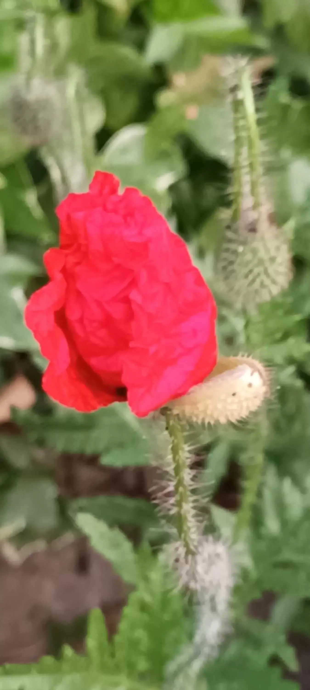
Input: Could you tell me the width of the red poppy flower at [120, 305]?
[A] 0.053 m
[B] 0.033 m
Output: B
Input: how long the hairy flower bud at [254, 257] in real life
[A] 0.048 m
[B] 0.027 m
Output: B
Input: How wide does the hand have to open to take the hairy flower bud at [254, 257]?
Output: 0.017 m
